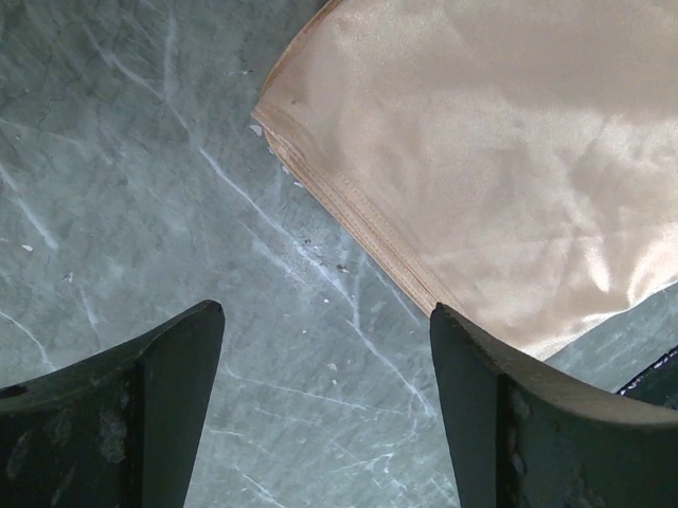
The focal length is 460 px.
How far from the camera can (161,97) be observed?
0.570 feet

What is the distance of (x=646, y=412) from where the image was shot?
0.066 meters

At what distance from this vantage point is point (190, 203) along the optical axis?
0.199m

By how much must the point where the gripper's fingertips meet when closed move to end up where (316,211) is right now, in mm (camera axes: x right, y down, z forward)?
(-6, -38, 62)

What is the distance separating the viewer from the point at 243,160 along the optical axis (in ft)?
0.632

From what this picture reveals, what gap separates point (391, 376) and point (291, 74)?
0.607 feet

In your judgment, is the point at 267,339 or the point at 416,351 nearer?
the point at 267,339

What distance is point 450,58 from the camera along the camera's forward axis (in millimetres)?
185

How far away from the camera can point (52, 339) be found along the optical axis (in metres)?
0.223

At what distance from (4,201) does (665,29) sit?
0.935 feet

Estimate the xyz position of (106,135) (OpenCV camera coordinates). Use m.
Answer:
(-0.090, -0.046, 0.178)

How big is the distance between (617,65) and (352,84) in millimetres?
118

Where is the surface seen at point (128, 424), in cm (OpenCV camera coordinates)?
(-4.0, 3.2, 8.6)

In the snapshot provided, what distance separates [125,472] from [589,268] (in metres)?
0.259

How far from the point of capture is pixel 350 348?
0.262 metres

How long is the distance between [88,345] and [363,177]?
160 mm

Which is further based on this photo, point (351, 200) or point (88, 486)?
point (351, 200)

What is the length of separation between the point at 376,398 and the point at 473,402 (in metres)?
0.200

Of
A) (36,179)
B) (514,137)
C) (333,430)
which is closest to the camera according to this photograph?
(36,179)

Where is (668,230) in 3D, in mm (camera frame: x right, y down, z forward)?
(189, -14, 257)

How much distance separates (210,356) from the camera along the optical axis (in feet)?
0.454

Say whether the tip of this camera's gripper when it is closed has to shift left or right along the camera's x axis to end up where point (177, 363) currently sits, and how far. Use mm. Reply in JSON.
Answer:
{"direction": "left", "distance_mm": 34}

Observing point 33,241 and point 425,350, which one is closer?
point 33,241

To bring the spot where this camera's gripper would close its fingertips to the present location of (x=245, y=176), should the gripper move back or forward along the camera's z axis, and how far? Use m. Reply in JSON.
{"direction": "forward", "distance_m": 0.047}

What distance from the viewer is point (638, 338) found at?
307 millimetres

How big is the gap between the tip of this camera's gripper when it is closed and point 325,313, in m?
0.096

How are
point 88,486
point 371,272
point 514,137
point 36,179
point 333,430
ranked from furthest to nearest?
point 333,430 > point 371,272 > point 514,137 > point 36,179 > point 88,486
